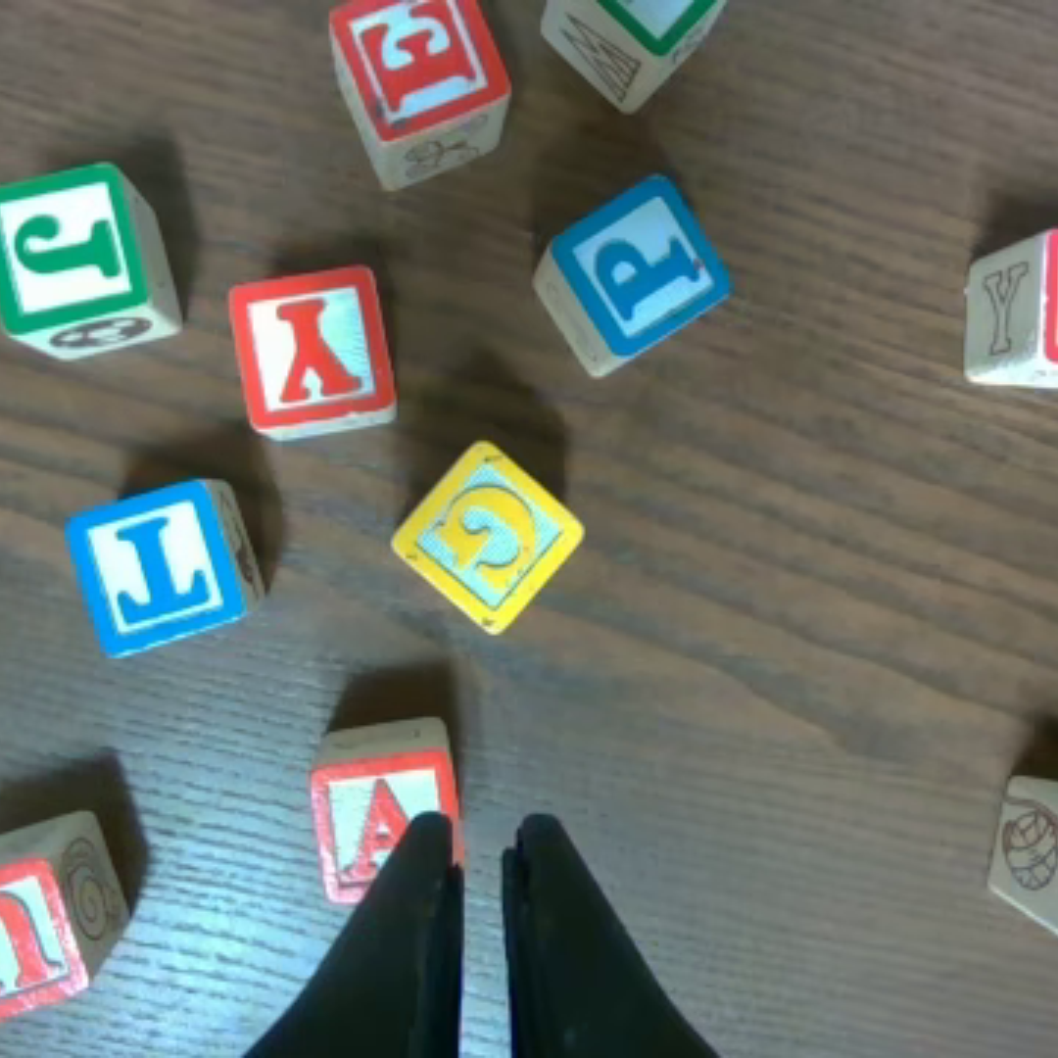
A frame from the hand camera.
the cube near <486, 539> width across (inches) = 1.2
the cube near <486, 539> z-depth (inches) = 7.8
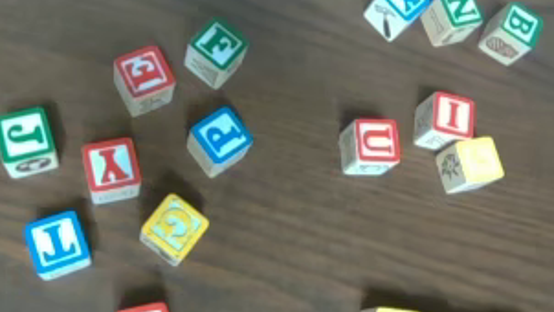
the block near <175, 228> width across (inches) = 1.2
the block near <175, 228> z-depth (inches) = 13.9
